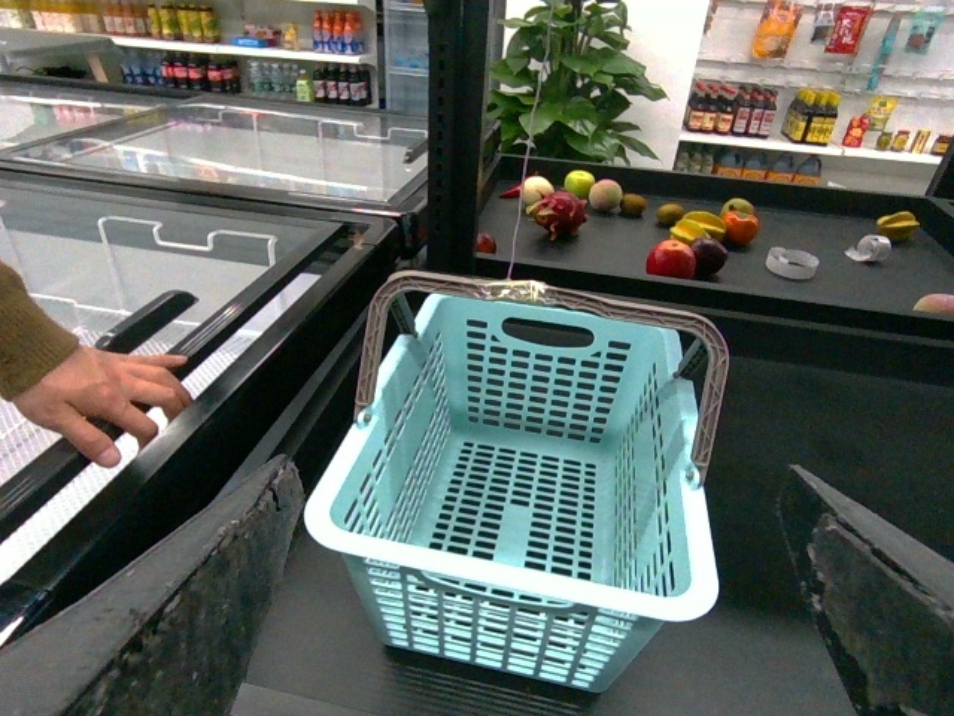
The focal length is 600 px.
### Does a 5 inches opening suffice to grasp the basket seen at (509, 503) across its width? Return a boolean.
False

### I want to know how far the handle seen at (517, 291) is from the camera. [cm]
Estimated at 46.5 centimetres.

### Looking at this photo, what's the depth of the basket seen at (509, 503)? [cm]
Its depth is about 69.5 centimetres.

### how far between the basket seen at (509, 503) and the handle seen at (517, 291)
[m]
That's roughly 0.317 metres.

